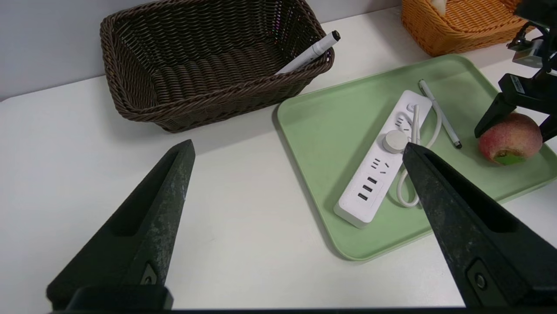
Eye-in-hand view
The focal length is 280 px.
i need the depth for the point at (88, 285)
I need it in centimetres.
6.0 cm, roughly.
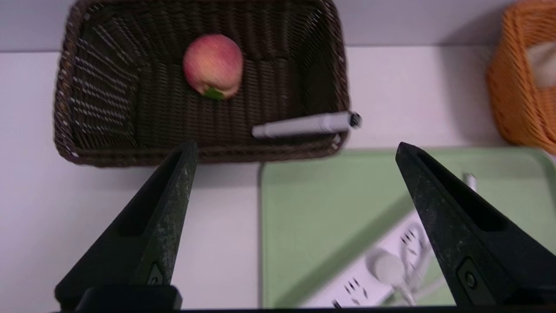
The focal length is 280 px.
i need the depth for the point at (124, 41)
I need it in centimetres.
35.3 cm, roughly.
